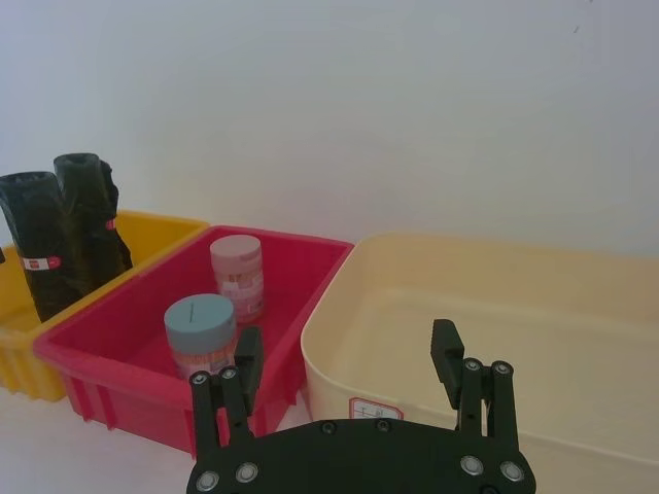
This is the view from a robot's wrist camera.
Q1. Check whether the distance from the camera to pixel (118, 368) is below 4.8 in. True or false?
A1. false

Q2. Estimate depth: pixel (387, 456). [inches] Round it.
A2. Looks like 4 in.

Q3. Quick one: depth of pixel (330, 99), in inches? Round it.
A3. The depth is 18 in.

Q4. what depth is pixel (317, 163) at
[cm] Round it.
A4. 50 cm.

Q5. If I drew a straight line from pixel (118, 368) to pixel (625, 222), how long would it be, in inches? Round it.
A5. I get 19 in.

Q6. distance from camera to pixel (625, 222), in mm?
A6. About 415 mm.

